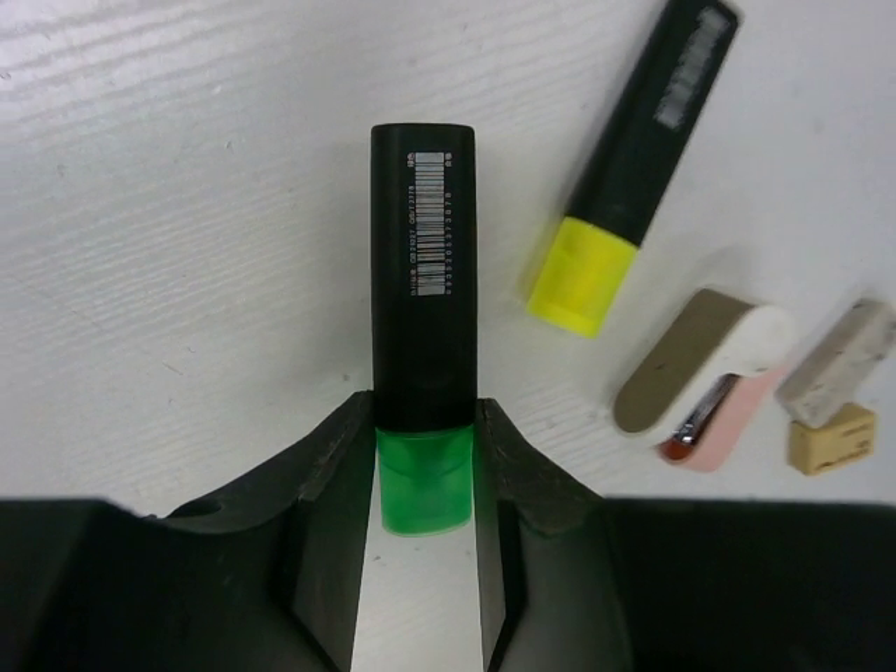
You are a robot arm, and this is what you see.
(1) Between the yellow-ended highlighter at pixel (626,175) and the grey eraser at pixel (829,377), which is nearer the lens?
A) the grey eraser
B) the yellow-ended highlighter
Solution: B
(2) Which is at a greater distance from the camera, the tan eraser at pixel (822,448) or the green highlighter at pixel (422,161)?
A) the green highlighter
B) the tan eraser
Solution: B
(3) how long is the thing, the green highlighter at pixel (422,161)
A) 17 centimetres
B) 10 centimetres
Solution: B
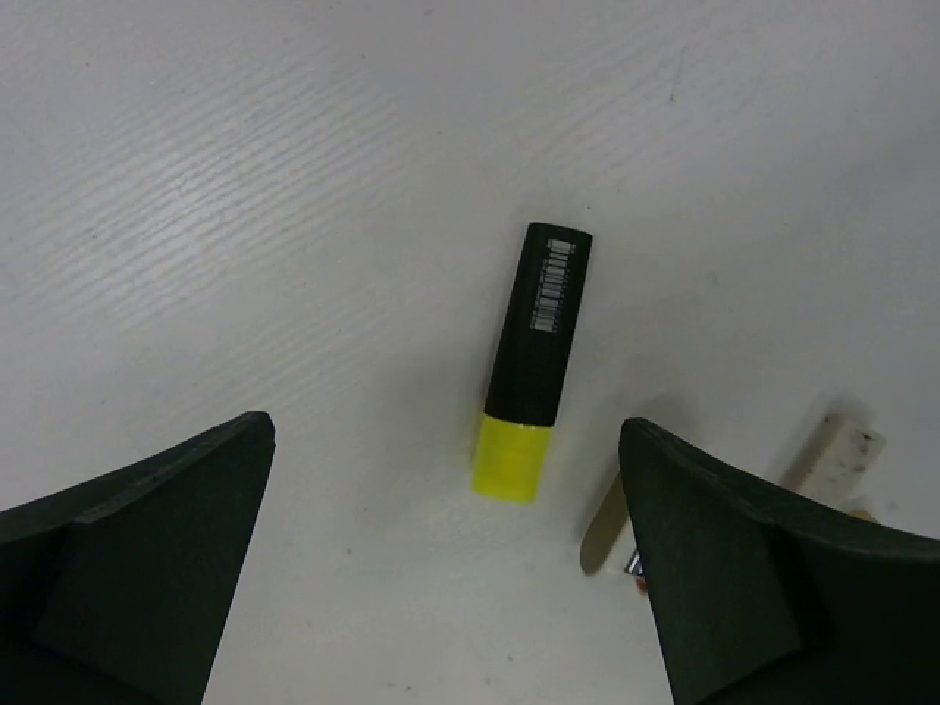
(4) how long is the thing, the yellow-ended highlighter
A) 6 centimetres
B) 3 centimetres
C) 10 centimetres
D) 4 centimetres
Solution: C
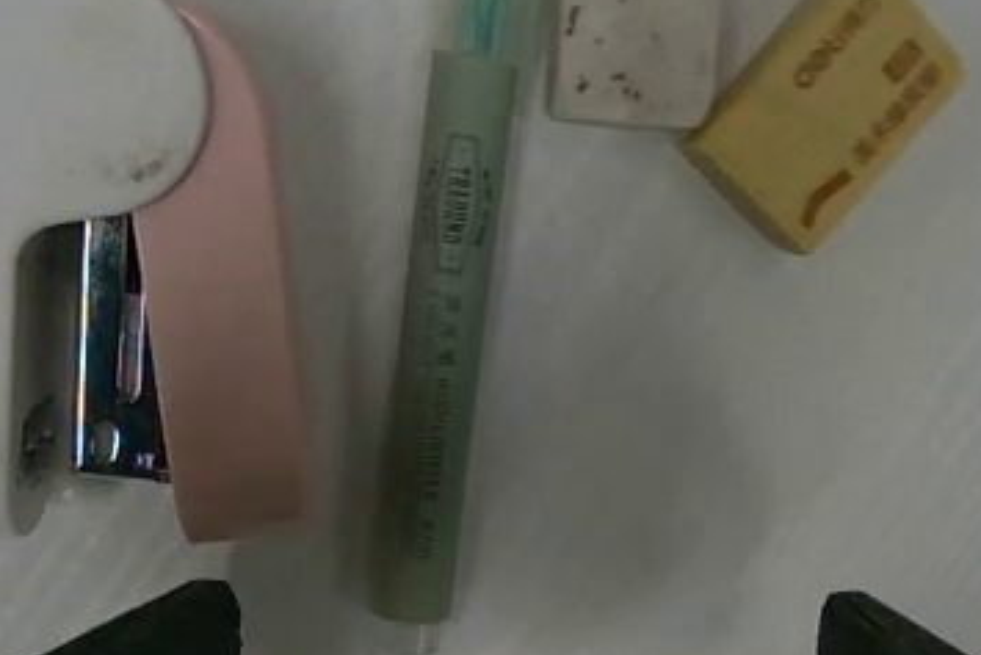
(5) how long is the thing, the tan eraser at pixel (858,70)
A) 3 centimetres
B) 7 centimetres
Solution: A
